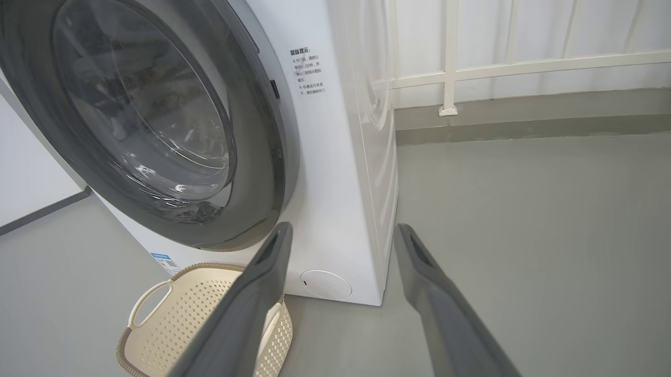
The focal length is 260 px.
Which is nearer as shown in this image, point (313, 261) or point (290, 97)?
point (290, 97)

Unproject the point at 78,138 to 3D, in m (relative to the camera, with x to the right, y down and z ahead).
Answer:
(-0.438, -0.087, 0.416)

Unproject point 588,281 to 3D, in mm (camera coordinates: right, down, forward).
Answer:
(490, 179, 467)

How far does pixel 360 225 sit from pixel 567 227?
0.549 metres

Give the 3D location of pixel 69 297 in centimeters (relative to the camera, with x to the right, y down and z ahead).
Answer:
(-80.6, 33.1, 73.1)

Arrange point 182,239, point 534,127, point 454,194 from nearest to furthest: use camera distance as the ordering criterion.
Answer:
1. point 182,239
2. point 454,194
3. point 534,127

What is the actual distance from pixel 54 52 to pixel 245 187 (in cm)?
33.4

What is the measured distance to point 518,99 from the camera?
1.025 metres

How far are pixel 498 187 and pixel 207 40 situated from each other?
0.805 m

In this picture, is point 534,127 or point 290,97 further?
point 534,127

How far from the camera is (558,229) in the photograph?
1.901 feet

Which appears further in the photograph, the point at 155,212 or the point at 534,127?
the point at 534,127

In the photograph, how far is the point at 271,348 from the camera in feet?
1.340

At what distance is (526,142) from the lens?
910mm

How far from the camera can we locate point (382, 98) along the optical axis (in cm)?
47.7

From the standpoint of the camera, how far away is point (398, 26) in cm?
91.7

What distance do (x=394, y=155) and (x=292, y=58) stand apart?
0.448 meters

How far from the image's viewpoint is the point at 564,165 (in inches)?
29.89

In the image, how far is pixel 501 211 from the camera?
0.667 metres

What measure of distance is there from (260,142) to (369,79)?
0.198 meters

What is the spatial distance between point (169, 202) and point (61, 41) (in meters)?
0.268

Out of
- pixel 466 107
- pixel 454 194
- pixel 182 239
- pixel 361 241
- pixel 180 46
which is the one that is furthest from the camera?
pixel 466 107

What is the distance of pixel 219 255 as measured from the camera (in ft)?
1.763
